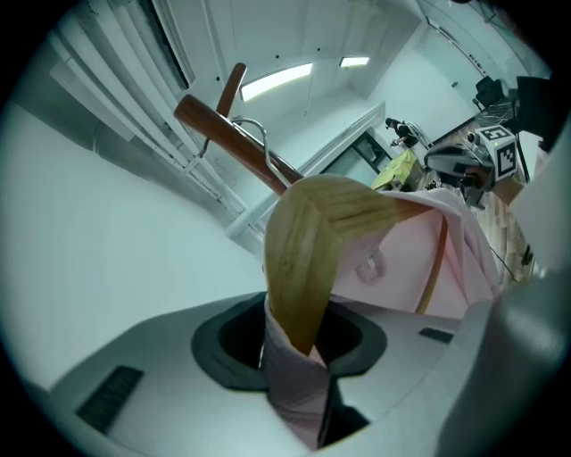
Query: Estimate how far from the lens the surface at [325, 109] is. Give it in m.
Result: 2.177 m
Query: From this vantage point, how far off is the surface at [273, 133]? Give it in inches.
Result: 79.4 in
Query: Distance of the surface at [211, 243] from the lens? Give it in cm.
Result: 109.3 cm
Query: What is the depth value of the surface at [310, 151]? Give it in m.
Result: 2.040 m
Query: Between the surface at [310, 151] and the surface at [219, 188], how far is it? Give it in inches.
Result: 60.8 in
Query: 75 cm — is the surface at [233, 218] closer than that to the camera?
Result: No
